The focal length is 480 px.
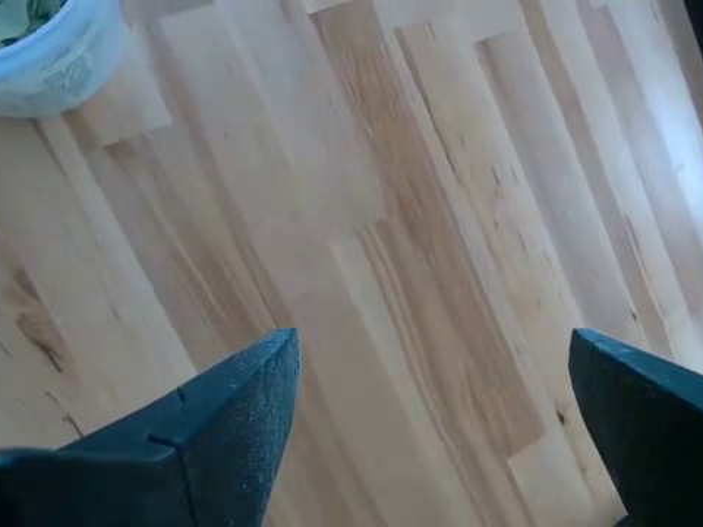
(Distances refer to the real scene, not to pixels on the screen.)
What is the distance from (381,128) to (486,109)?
0.233 feet

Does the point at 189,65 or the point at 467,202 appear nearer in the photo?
the point at 189,65

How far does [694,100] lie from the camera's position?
0.33 m

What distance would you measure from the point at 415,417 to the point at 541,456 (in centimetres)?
9.3

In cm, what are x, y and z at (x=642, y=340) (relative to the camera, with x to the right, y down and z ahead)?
(20.4, 5.4, 31.4)

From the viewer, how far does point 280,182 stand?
0.840ft

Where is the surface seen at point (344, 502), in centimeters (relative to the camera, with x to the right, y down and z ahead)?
(-0.3, 13.2, 26.2)

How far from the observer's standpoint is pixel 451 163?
0.922ft

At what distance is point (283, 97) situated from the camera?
257 mm

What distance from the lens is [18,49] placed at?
0.15m

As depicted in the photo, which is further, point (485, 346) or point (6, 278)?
point (485, 346)

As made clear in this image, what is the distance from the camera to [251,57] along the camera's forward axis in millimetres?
254

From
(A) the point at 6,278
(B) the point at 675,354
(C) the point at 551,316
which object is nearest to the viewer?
(A) the point at 6,278

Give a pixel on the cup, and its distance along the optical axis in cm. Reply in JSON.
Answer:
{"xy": [22, 51], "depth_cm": 15.3}

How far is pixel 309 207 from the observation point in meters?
0.26

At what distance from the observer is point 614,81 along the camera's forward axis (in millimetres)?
312

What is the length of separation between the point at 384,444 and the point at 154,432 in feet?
0.73

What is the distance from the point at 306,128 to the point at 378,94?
4.7 cm
